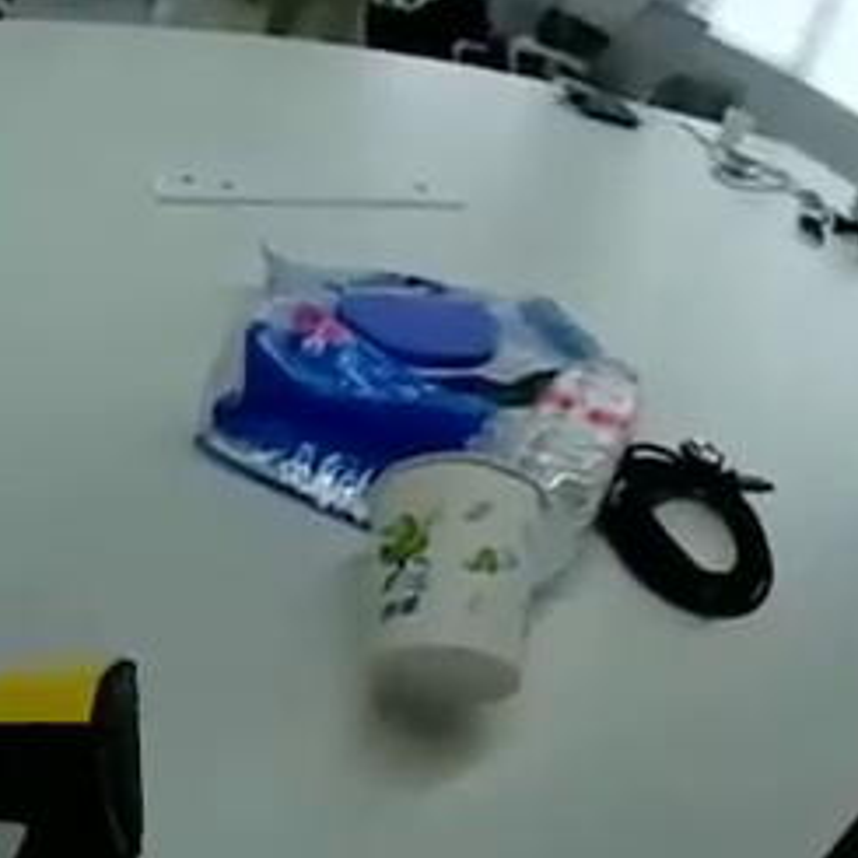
Q1. Exceeds 100 millimetres in width: the white paper cup at [453, 513]?
A1. Nope

